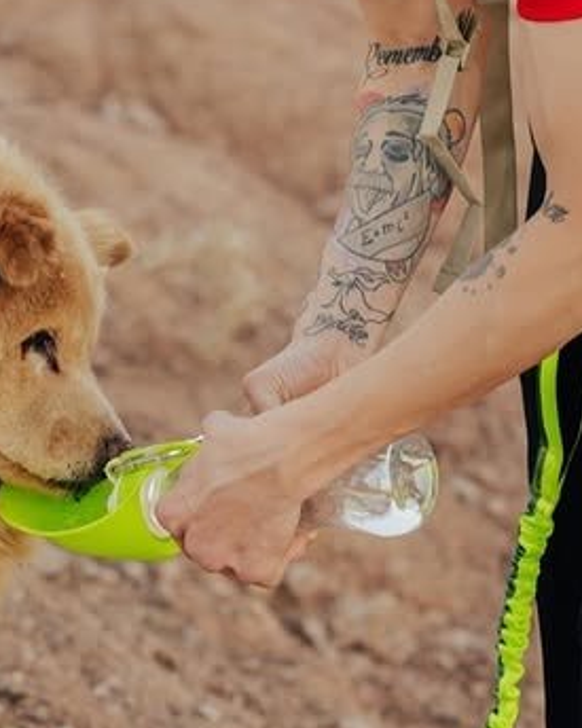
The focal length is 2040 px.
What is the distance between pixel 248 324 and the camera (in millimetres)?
7251

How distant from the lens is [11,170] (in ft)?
12.2

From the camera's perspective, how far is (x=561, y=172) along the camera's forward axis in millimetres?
2543

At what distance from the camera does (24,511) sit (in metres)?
3.74

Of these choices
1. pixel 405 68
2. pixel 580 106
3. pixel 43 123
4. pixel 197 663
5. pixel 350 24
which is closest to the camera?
pixel 580 106

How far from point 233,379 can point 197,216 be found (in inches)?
37.5

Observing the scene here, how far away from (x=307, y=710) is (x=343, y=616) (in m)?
0.55

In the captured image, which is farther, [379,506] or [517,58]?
[379,506]

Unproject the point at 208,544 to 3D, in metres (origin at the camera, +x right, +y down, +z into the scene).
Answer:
(-0.12, 0.25, 2.84)

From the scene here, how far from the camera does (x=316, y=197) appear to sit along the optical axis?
849 centimetres

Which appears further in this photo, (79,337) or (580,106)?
(79,337)

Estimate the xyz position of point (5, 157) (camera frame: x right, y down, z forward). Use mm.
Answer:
(-529, -383, 3749)

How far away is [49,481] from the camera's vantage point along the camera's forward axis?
12.2ft

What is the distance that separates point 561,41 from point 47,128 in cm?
570

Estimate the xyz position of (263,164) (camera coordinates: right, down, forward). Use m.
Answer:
(-0.12, -0.85, 8.61)

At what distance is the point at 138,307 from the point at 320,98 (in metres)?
2.07

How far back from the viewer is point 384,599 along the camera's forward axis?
6475 mm

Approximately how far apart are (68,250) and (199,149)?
4901 mm

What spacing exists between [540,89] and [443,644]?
13.3 feet

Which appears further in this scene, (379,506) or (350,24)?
(350,24)

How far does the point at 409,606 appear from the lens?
652 cm

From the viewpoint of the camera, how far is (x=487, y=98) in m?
3.37

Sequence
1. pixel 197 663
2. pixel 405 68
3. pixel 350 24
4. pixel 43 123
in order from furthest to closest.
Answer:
pixel 350 24 > pixel 43 123 > pixel 197 663 > pixel 405 68
